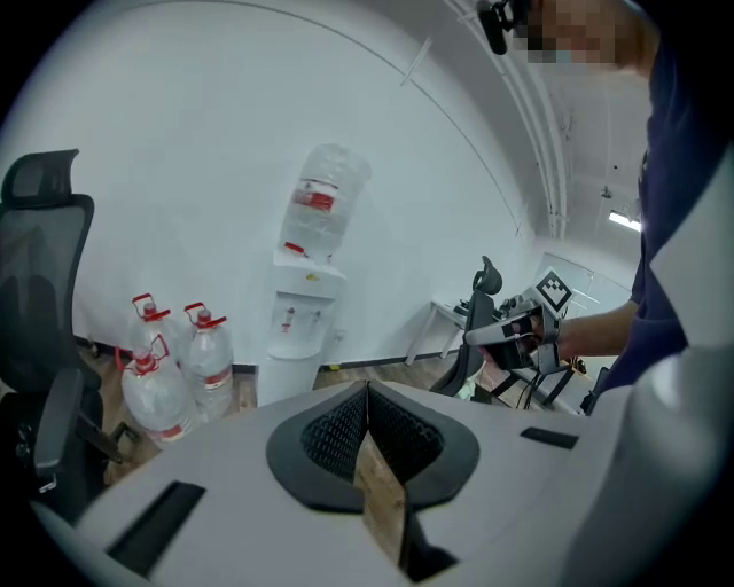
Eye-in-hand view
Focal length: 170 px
[request] Find the depth of pixel (x=434, y=243).
[reply] ~50.0 in
[request] Depth of pixel (x=434, y=166) from the viewer?
[reply] ~38.8 in
[request] What's the z-distance of pixel (x=351, y=161) from the camera?
[reply] ~21.5 in
[request] Which one's nearer, pixel (x=326, y=233) or pixel (x=509, y=261)?
[reply] Pixel (x=326, y=233)
